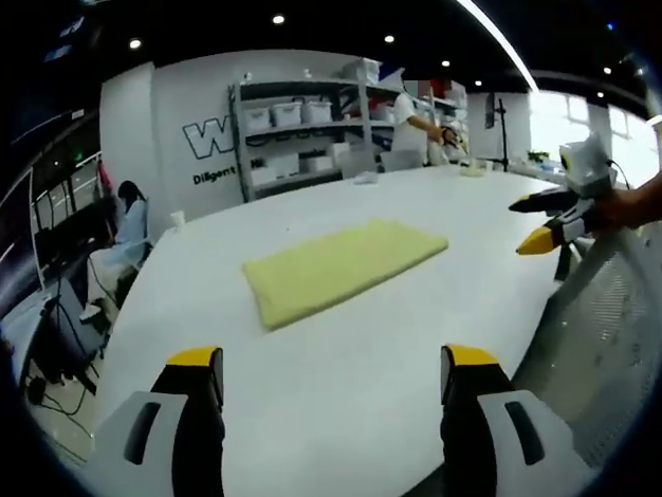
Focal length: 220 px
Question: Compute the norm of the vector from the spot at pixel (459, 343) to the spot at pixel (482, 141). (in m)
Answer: 5.416 meters

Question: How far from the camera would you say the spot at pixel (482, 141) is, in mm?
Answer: Its depth is about 3754 millimeters.

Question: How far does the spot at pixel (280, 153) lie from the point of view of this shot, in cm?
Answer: Approximately 266.5 centimeters.

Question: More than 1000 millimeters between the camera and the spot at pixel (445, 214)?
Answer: No.

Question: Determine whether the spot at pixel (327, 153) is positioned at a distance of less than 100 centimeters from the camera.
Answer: No.

